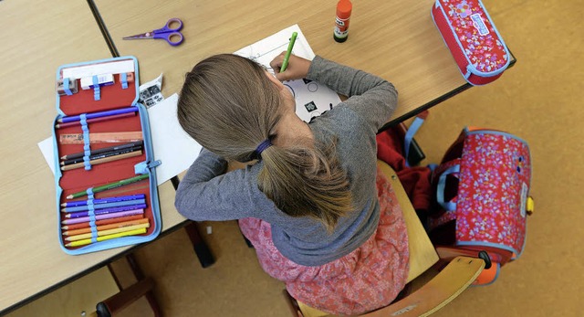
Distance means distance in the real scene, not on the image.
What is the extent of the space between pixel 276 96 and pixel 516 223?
0.97m

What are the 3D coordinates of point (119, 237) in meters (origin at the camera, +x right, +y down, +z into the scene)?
(-0.41, 0.19, 1.02)

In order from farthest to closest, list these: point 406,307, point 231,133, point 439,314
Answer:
point 439,314 → point 406,307 → point 231,133

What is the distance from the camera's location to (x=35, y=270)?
3.31ft

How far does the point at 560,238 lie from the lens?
1.73m

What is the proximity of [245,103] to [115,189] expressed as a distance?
49cm

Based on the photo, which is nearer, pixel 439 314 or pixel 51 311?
pixel 51 311

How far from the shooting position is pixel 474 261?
3.20 ft

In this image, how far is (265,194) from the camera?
2.67 feet

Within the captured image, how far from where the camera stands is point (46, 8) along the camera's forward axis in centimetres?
117

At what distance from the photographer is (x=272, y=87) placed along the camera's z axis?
0.81 m

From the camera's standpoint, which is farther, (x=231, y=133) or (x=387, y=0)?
(x=387, y=0)

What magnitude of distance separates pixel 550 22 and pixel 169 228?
1931 mm

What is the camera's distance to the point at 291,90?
1.11m

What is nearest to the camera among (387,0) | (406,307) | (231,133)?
(231,133)

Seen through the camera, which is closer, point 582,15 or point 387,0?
point 387,0

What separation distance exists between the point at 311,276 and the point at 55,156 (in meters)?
0.72

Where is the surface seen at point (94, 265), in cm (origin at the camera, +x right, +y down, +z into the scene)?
(-47, 25, 101)

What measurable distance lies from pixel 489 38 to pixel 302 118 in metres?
0.51

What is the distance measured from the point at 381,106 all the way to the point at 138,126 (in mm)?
610

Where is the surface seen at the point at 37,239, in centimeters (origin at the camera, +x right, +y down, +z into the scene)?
(-61, 20, 103)

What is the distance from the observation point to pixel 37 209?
1046mm

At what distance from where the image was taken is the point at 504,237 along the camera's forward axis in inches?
51.9
